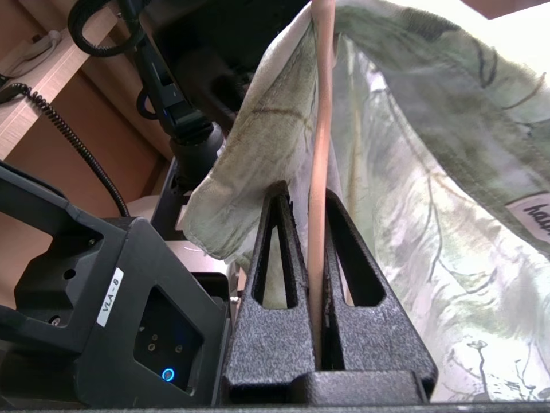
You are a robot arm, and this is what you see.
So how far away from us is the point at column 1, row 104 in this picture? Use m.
About 1.072 metres
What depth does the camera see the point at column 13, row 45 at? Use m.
About 1.400 metres
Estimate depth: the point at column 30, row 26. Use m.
About 1.454 metres
